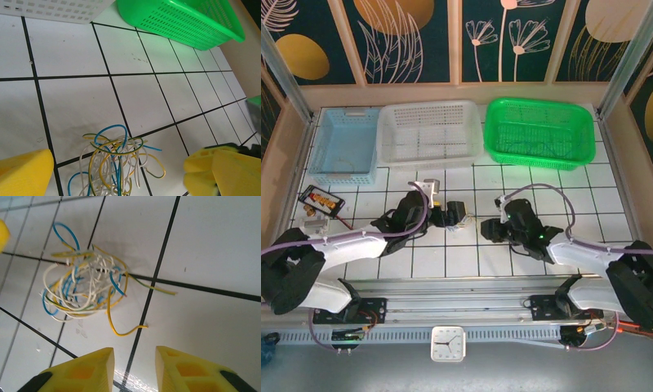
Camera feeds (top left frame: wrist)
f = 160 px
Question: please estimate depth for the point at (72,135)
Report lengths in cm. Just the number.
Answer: 18.1

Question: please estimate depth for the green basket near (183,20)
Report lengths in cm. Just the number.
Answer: 31.0

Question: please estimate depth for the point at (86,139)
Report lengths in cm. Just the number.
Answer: 18.8

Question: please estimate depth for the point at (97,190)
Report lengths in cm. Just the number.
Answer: 16.3

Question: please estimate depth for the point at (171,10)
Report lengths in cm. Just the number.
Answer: 28.0

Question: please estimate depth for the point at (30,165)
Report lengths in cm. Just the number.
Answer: 7.4

